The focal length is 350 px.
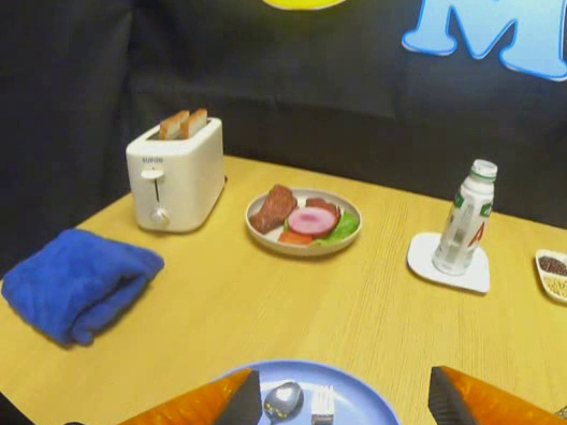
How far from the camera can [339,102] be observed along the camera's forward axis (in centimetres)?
72.2

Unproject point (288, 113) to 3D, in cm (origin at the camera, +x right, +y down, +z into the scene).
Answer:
(0.4, -26.3, 78.6)

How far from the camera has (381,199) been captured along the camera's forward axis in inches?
29.68

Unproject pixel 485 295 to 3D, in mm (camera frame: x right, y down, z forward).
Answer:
(302, 143, 454)

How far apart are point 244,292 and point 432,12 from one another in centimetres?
66.7

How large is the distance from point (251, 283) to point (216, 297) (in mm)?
57

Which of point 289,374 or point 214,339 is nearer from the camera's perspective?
point 289,374

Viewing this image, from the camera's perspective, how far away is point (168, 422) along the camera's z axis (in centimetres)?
8.9

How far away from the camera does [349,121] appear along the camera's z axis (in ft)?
2.415

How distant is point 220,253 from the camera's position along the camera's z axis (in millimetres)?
544

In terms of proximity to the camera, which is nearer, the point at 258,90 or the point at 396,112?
the point at 396,112

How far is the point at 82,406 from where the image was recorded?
0.268 m

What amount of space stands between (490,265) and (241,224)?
45.1 cm

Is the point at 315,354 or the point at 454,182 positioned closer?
the point at 315,354

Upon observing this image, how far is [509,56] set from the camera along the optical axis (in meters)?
0.514

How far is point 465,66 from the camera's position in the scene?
1.865 feet

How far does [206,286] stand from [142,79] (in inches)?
30.69
